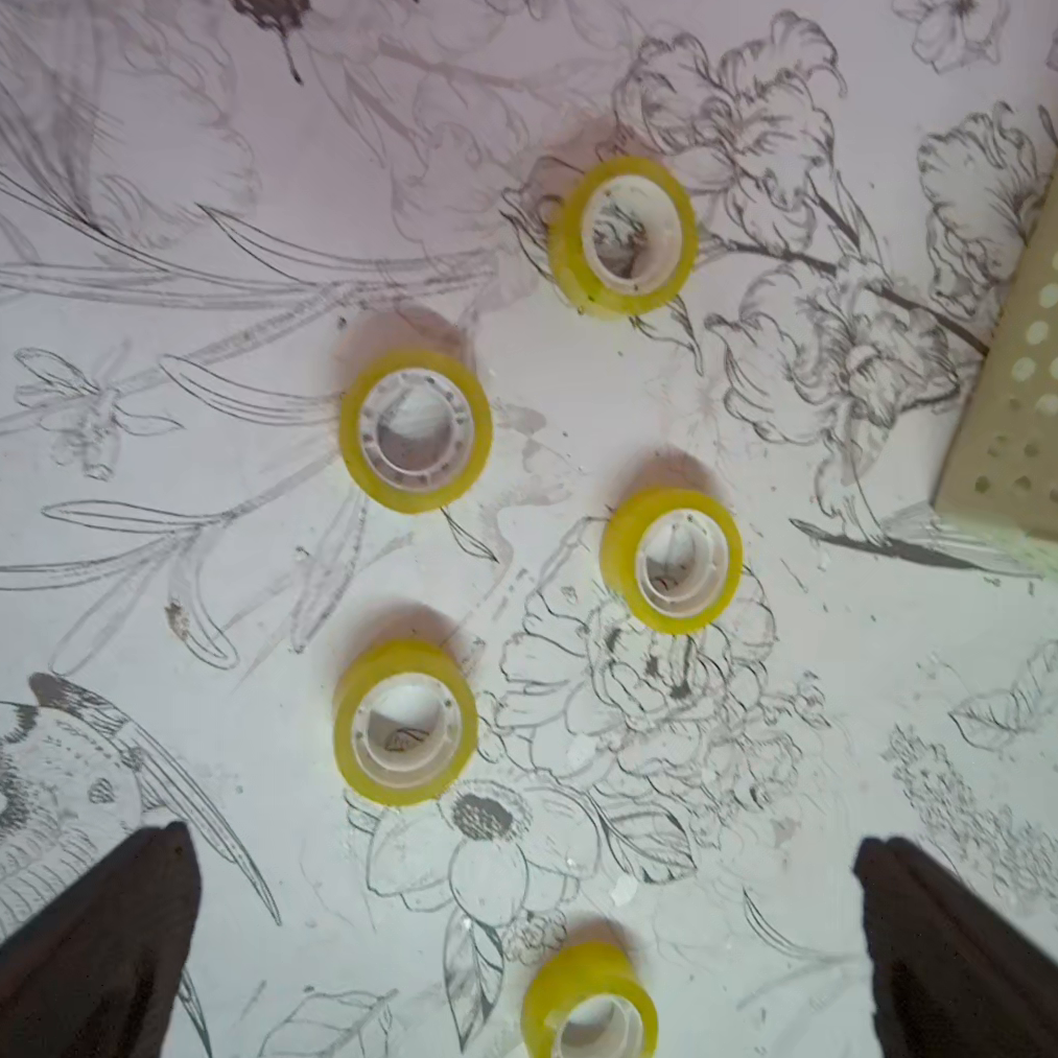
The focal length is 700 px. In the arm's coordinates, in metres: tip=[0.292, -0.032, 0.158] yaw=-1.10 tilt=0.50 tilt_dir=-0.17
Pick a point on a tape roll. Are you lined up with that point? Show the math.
Tape roll: at (625, 228)
Where the gripper would land: (396, 603)
Offset right in the image: about 0.082 m
Offset up in the image: about 0.121 m
Image right, in the arm's axes = (cos(yaw), sin(yaw)) = (cos(-1.10), sin(-1.10)) = (0.454, -0.891)
Image up, in the arm's axes = (-sin(yaw), cos(yaw)) = (0.891, 0.454)
Move = offset right * image right + offset up * image up = 0.082 * (0.454, -0.891) + 0.121 * (0.891, 0.454) = (0.145, -0.018) m
Target = tip + move = (0.292, -0.032) + (0.145, -0.018) = (0.437, -0.050) m
Distance to move = sqrt(0.145^2 + (-0.018)^2) = 0.146 m
Lined up (within 0.02 m)? 0.146 >= 0.02, so no
